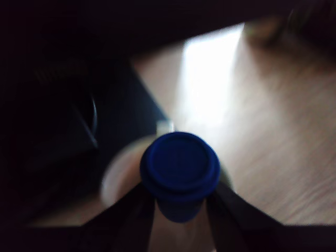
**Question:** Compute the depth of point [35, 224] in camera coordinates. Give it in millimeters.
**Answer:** Somewhere near 200 millimeters.

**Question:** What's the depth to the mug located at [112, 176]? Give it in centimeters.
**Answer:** Approximately 15.8 centimeters.

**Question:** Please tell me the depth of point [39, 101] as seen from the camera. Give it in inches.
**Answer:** Maybe 9.8 inches.

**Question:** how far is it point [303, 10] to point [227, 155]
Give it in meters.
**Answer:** I'd say 0.284 meters.

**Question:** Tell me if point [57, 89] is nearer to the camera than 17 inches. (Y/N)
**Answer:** Y

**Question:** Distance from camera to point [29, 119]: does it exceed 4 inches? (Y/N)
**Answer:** Y

